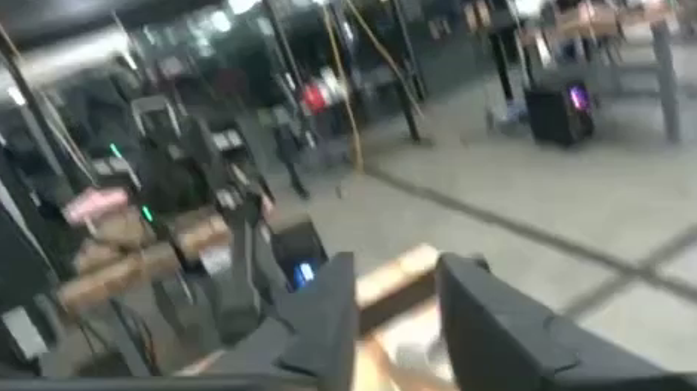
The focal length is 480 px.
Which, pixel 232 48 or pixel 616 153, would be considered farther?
pixel 232 48

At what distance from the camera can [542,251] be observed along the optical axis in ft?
8.211

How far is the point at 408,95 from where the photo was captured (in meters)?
5.228

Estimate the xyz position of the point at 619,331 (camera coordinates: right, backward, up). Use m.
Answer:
(1.043, -1.821, -0.522)

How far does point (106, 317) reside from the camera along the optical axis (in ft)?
5.574

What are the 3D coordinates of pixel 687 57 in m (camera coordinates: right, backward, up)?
(2.353, -3.232, 0.961)

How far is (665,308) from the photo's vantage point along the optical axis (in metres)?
1.842

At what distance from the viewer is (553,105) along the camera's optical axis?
3546 mm

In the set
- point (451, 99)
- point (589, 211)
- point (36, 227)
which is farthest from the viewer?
point (451, 99)

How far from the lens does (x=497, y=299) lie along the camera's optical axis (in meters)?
0.080

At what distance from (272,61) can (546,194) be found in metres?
3.067

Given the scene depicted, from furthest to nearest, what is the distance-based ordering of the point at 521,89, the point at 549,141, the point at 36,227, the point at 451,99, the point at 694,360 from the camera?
the point at 451,99 > the point at 521,89 > the point at 549,141 > the point at 36,227 > the point at 694,360

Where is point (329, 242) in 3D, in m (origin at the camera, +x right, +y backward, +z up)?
(-0.129, -3.509, -0.336)

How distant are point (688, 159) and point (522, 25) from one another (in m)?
1.819

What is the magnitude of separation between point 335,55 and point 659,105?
2.957 metres

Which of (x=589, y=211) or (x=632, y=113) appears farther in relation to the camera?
(x=632, y=113)

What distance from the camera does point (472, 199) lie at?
3.356 m

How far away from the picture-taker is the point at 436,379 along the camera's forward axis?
2.195 ft

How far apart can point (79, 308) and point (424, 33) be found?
4377 millimetres

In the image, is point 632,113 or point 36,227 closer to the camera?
point 36,227

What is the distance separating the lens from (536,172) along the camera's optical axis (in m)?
3.425

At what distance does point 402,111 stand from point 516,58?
1379mm

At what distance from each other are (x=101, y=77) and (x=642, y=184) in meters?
4.634
